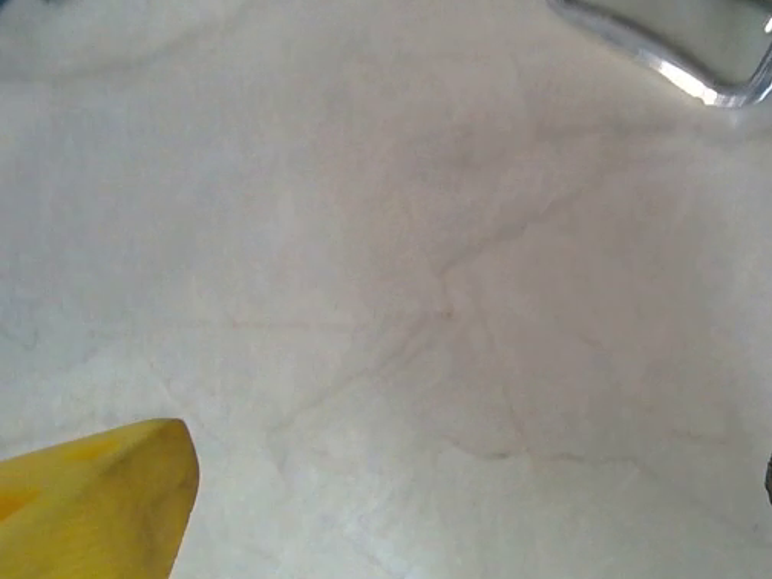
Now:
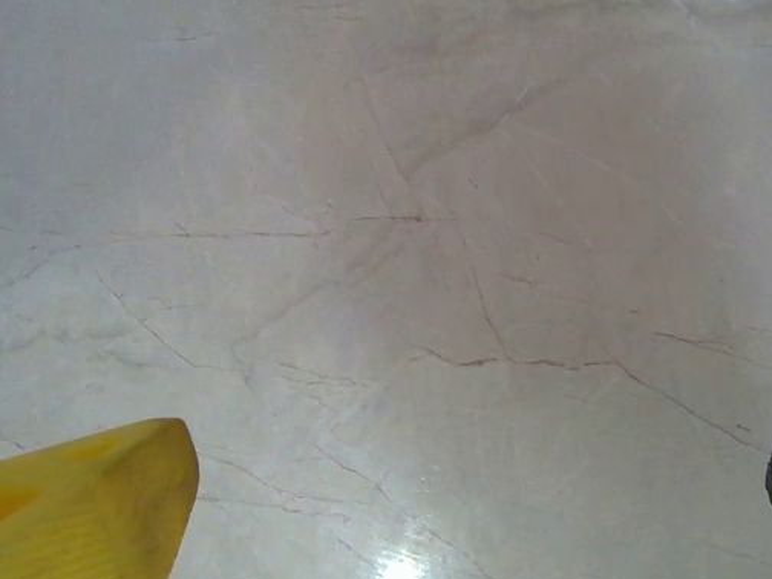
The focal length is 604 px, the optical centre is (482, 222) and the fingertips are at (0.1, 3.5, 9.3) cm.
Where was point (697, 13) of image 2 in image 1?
[703, 136]
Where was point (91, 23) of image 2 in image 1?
[165, 135]
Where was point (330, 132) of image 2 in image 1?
[371, 234]
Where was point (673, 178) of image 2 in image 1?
[684, 283]
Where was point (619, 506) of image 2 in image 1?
out of view
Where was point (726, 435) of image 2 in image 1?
[741, 536]
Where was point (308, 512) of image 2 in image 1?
out of view
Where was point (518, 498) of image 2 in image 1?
out of view
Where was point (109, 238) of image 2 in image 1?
[162, 326]
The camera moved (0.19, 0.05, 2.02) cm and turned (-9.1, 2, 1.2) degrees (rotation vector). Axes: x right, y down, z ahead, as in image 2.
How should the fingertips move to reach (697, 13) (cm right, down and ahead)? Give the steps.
In image 1: (703, 136)
Lens distortion: small, but the point shifts too little to triangulate reliably
Estimated depth ≈ 19.9 cm
Right of the camera = (x - centre x) × depth / focal length = (697 - 482) × 19.9 / 604 = 7.1 cm
Down from the camera = (y - centre y) × depth / focal length = (13 - 222) × 19.9 / 604 = -6.9 cm
From the fingertips = (right, down, depth) - fingertips = (7.1, -6.9, 19.9) - (0.1, 3.5, 9.3) = (7.0, -10.4, 10.6) cm
Between the fingers? no
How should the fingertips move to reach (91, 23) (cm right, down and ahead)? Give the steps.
In image 1: (165, 135)
Lens distortion: small
With the camera's turn undone = (165, 135) rotated by (9.1, -2, -1.2) degrees = (123, 39)
Shift in x = 123 - 91 = 32 px
Pixels from centre = 123 - 482 = -359 px
Depth = (focal length × move right - pixels from centre × move ahead) / shift = (604 × 0.19 - (-359) × 2.02) / 32 = (114.76 - (-725.18)) / 32 = 839.94 / 32 = 26.2 cm
Right of the camera ≈ -17.2 cm
Down from the camera ≈ -8.7 cm
From the fingertips = (right, down, depth) - fingertips = (-17.2, -8.7, 26.2) - (0.1, 3.5, 9.3) = (-17.3, -12.2, 16.9) cm
Between the fingers? no
